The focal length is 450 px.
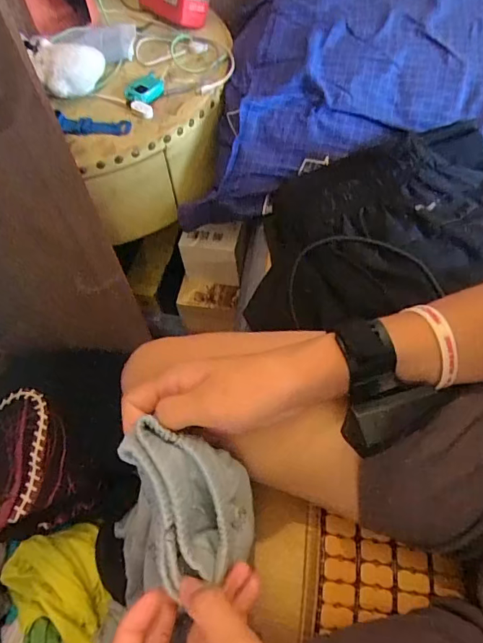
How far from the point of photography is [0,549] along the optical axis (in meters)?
0.767

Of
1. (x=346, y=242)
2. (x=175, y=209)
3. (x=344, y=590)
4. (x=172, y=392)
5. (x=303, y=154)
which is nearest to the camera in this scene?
(x=172, y=392)

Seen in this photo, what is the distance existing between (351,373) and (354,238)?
0.207 m

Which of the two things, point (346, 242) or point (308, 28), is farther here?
point (308, 28)

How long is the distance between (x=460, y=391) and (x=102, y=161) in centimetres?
47.6

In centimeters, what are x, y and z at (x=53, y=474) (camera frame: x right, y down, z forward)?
(-32.1, 26.1, 76.9)

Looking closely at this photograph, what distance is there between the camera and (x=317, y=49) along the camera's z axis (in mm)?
608

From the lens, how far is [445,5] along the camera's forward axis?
24.91 inches

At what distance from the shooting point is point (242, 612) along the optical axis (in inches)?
11.92

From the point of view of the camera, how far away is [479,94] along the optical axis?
1.880ft

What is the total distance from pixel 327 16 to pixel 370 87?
0.441 ft

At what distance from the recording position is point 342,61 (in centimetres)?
59.1

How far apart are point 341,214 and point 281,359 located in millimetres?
243

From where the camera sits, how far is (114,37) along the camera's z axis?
26.21 inches

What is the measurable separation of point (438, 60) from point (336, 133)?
170mm

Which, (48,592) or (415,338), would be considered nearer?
(415,338)

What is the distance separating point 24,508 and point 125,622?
0.564 metres

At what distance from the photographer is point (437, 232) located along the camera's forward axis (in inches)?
18.77

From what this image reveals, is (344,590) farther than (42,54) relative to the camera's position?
No

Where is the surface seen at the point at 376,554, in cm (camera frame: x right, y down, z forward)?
(12.2, 21.1, 40.4)

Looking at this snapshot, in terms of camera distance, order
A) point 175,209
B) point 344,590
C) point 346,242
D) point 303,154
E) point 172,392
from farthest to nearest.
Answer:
1. point 175,209
2. point 303,154
3. point 346,242
4. point 344,590
5. point 172,392

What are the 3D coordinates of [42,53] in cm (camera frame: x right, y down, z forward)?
(-27.5, -37.0, 62.9)

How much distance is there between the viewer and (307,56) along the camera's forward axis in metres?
0.610
